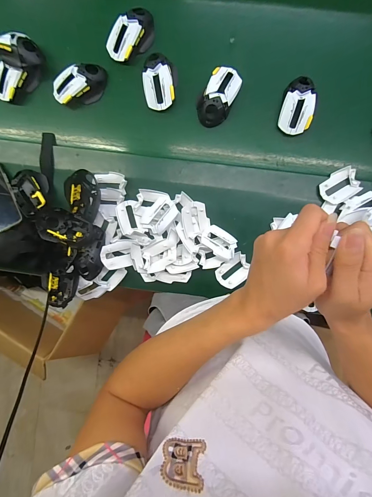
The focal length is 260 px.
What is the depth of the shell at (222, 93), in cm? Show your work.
Endpoints: (233, 68), (203, 126)
Actual span ≈ 13.5 cm
Span in pixels = √((233 − 203)² + (126 − 68)²) = 65 px
Distance from the camera = focal length × actual span ÷ span in pixels = 260 × 13.5 ÷ 65 = 54.0 cm
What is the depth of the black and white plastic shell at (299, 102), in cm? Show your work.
Endpoints: (305, 76), (291, 136)
Actual span ≈ 12.7 cm
Span in pixels = √((305 − 291)² + (136 − 76)²) = 62 px
Distance from the camera = focal length × actual span ÷ span in pixels = 260 × 12.7 ÷ 62 = 53.3 cm
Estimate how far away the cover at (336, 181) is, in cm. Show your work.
Endpoints: (319, 194), (355, 174)
Actual span ≈ 8.9 cm
Span in pixels = √((355 − 319)² + (194 − 174)²) = 41 px
Distance from the camera = focal length × actual span ÷ span in pixels = 260 × 8.9 ÷ 41 = 56.4 cm
